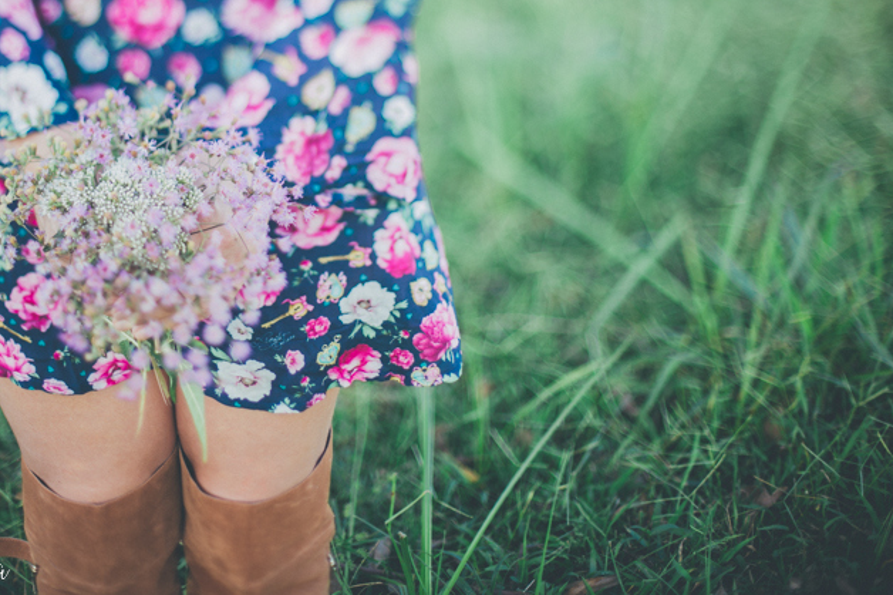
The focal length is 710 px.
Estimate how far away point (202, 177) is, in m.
0.509
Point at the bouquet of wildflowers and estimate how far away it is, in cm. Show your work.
Pixel: (150, 231)
Opposite edges: (61, 128), (249, 350)
Apparent size = √((249 − 61)² + (350 − 128)²) = 291 px
Actual size ≈ 20.0 cm
Depth = focal length × actual size / apparent size = 710 × 20.0 / 291 = 48.8 cm
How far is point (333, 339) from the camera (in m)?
0.584
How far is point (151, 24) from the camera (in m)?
0.624
